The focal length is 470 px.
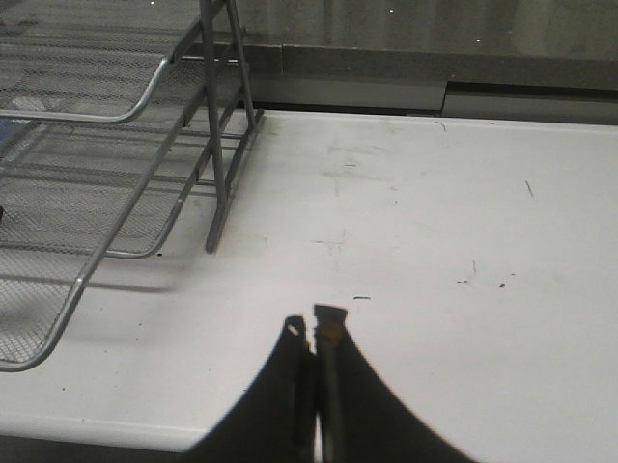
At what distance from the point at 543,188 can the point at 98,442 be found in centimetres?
50.2

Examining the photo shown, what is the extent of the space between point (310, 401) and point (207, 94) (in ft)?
1.300

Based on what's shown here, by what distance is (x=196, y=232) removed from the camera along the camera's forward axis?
487mm

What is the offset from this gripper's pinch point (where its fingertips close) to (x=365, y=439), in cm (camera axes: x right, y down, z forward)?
(0.5, -0.2, -5.1)

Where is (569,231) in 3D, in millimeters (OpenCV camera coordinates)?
(269, 12, 490)

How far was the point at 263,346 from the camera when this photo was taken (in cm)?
38.4

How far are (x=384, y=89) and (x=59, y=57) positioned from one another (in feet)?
1.303

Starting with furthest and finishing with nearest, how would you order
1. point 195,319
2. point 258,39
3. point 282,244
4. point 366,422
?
point 258,39
point 282,244
point 195,319
point 366,422

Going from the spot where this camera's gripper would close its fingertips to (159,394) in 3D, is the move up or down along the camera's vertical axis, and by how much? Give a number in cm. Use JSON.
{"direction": "down", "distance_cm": 9.6}

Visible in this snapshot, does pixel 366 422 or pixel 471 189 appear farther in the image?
pixel 471 189

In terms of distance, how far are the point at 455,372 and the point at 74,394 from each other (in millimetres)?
284

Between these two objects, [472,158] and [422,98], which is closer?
[472,158]

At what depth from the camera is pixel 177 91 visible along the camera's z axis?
1.434 feet

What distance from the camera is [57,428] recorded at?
334mm

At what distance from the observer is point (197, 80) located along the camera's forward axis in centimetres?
44.5

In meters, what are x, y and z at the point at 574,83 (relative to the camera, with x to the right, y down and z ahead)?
(0.339, -0.174, 0.608)

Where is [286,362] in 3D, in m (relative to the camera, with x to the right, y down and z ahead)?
(-0.004, 0.026, 0.088)

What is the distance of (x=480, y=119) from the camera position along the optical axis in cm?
66.6

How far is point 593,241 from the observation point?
0.479 meters

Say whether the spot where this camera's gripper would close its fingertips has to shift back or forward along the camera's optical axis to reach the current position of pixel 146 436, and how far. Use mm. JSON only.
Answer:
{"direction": "forward", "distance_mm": 214}

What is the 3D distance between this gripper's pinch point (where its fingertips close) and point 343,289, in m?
0.316

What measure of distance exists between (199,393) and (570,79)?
0.571 meters

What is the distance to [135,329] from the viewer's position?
39.6 centimetres

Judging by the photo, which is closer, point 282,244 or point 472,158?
point 282,244

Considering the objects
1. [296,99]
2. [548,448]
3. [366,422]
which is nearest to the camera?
[366,422]

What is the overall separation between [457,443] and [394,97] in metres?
0.463

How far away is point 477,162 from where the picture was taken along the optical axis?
0.585m
